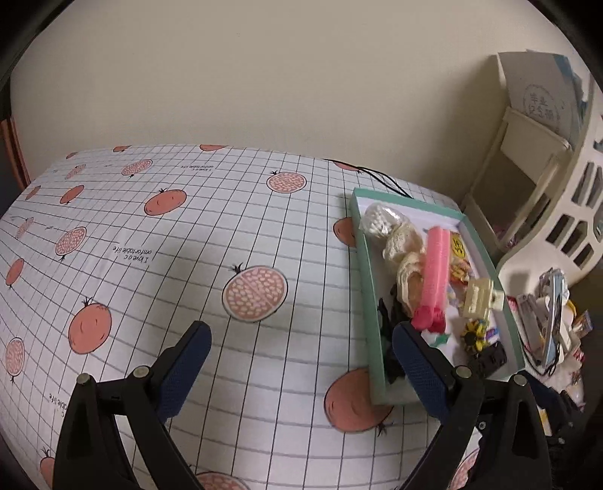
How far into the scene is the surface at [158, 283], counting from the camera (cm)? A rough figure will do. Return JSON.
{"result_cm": 22}
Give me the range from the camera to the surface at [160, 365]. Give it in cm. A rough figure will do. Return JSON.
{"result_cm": 7}
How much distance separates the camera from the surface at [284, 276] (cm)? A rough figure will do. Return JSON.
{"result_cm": 25}
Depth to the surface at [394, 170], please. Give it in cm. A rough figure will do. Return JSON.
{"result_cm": 50}
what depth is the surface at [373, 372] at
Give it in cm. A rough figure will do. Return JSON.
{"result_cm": 18}
